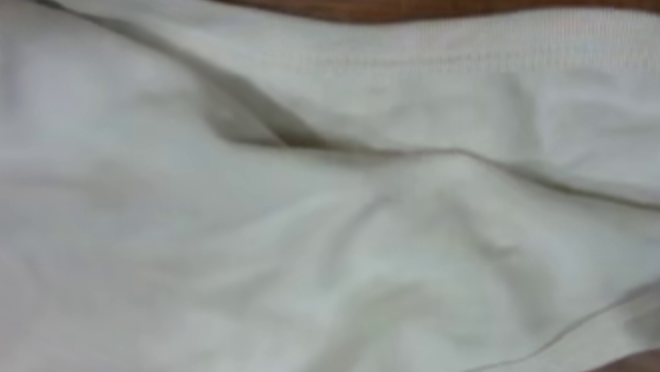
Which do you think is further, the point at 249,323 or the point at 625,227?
the point at 249,323

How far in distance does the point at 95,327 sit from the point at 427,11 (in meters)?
0.136

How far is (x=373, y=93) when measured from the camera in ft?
0.550

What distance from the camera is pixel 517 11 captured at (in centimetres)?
15.8

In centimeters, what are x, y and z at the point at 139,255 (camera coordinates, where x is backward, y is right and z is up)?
(-19.5, -5.5, -2.0)

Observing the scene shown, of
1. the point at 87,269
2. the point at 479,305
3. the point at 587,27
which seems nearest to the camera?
the point at 587,27

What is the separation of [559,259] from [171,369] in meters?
0.120

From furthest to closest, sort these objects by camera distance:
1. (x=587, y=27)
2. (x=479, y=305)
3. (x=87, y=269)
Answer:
(x=87, y=269), (x=479, y=305), (x=587, y=27)

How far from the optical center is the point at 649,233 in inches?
6.41

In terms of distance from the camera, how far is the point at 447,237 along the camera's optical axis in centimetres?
17.4

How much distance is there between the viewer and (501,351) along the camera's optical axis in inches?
7.03

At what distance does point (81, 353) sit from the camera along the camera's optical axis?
0.207 metres

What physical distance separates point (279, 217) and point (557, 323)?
0.269 feet

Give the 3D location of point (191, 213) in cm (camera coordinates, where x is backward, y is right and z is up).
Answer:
(-18.7, -3.9, -0.8)

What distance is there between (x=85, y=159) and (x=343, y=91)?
0.256ft

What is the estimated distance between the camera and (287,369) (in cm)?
19.3

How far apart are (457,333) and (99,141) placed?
0.374 feet

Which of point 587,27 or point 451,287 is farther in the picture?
point 451,287

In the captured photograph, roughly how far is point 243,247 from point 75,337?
2.53 inches

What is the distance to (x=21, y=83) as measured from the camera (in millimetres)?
189

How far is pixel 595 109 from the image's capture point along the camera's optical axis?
0.521 ft

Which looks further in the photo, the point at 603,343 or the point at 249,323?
the point at 249,323

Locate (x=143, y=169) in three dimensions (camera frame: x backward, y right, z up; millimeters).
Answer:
(-187, -52, 5)
